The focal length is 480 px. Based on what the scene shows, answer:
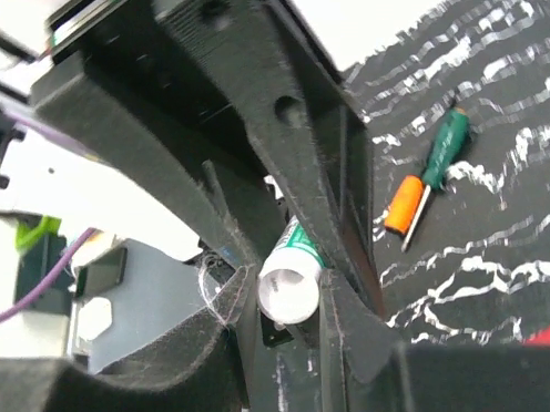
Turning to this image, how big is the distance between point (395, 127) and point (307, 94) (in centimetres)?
44.7

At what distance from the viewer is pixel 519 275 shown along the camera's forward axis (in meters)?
0.416

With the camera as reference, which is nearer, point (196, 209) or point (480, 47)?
point (196, 209)

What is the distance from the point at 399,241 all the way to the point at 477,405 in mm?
504

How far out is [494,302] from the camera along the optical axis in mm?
423

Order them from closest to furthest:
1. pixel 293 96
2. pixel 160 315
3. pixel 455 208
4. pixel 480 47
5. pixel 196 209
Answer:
1. pixel 293 96
2. pixel 196 209
3. pixel 455 208
4. pixel 480 47
5. pixel 160 315

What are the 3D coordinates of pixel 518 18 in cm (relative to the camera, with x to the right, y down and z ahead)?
(27.4, -21.2, 52.3)

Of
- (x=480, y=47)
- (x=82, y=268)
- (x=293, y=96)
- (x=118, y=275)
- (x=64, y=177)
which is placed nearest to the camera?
(x=293, y=96)

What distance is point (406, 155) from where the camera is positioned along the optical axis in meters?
0.558

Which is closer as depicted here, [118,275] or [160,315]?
[160,315]

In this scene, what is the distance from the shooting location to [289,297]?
0.144 m

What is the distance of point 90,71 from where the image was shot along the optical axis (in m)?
0.135

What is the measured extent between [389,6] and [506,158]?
1.033ft

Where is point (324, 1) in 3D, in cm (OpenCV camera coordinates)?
(6.8, -27.9, 65.8)

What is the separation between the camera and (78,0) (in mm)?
138

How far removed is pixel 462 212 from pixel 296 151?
38.3 centimetres

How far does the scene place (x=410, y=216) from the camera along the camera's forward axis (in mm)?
503

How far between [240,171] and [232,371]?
0.100 m

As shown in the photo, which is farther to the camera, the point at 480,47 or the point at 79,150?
the point at 480,47

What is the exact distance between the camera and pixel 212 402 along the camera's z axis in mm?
78

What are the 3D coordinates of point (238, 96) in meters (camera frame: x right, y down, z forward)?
(-0.010, -0.031, 0.139)

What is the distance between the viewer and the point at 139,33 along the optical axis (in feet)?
0.453

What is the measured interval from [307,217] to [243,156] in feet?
0.164
